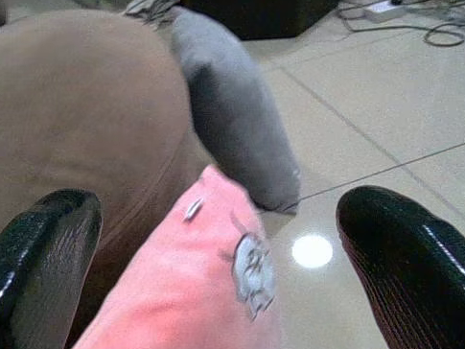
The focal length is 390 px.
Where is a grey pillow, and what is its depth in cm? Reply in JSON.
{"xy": [238, 123], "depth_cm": 65.9}
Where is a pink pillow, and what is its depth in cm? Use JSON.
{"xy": [186, 329], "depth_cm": 30.6}
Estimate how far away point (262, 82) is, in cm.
68.5
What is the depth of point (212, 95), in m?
0.608
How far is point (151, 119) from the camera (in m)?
0.449
